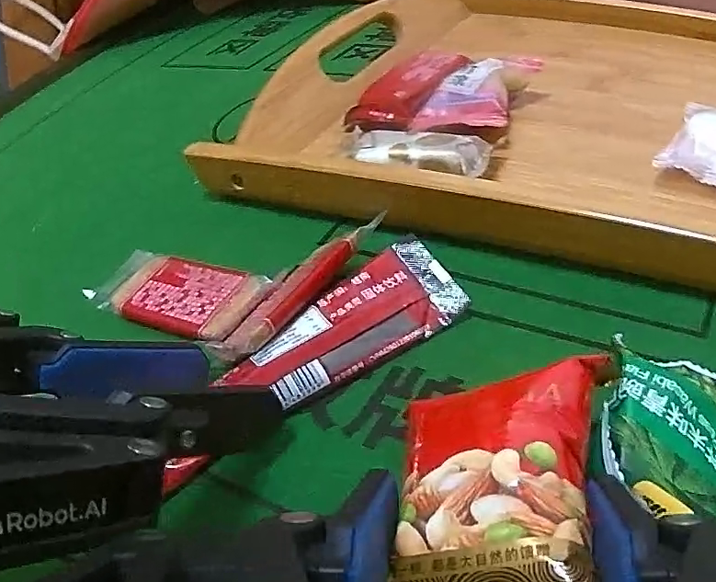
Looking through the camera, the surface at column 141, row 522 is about 13 cm away.
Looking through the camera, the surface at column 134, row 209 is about 34 cm away.
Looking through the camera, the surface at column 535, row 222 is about 24 cm away.
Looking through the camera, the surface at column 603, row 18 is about 41 cm away.
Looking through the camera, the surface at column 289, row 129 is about 33 cm away.
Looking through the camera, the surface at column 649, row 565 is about 9 cm away.
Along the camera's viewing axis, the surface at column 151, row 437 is 15 cm out.
